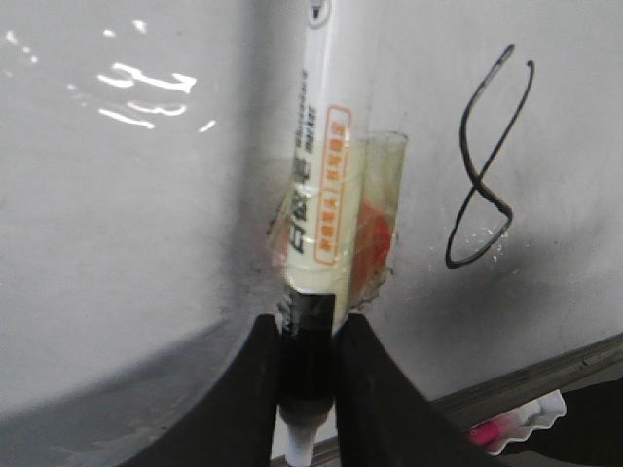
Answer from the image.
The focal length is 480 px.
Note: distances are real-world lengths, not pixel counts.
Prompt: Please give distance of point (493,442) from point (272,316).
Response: Estimated: 41.2 cm.

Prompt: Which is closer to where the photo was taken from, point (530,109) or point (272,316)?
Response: Point (272,316), by the look of it.

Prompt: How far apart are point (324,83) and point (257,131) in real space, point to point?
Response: Looks like 2.8 cm.

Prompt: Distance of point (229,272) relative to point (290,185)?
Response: My estimate is 3.3 cm.

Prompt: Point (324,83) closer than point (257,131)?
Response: Yes.

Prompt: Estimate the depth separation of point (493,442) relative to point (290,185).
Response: Close to 32.6 cm.

